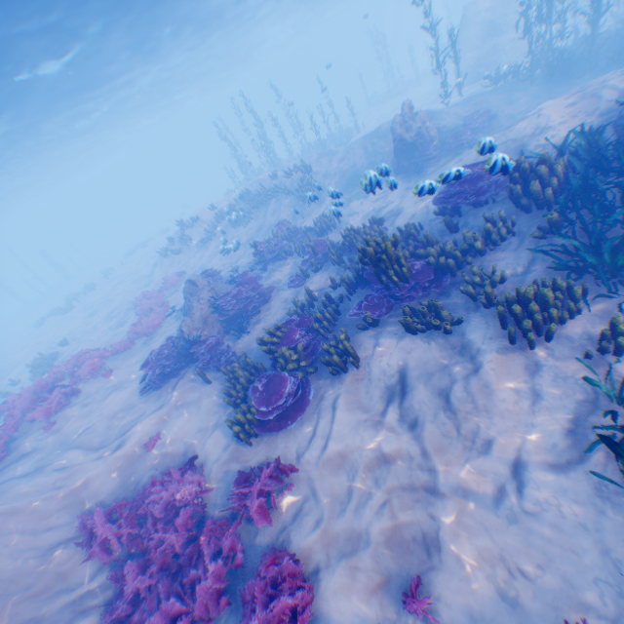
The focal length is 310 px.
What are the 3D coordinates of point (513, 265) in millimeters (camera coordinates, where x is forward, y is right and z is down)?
(6898, 4452, -1024)

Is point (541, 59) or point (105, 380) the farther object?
point (541, 59)

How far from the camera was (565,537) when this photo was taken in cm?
394

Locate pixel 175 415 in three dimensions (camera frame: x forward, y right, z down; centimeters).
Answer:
(933, -407, 310)

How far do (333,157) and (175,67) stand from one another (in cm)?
2349

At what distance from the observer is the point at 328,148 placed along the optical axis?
101 ft

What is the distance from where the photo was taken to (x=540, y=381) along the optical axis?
536 centimetres

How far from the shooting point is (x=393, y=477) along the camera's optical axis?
5.40 m

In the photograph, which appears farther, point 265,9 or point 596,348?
point 265,9

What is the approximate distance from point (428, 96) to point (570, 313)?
3121 cm

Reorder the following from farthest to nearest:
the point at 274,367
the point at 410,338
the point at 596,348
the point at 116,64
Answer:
the point at 116,64, the point at 274,367, the point at 410,338, the point at 596,348

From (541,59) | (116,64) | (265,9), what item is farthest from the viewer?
(265,9)

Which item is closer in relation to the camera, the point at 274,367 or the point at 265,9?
the point at 274,367

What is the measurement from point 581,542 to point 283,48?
73.6 meters

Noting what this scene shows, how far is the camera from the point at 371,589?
4379 mm

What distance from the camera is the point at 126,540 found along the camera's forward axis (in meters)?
6.54

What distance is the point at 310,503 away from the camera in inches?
226

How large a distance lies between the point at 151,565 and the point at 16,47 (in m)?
21.6

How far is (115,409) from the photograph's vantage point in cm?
1087

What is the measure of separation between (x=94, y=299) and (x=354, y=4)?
66.8 metres

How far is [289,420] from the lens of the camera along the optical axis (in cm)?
717

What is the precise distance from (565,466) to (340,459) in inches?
139

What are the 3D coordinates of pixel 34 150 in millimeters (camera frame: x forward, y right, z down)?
(29859, -26547, -15443)
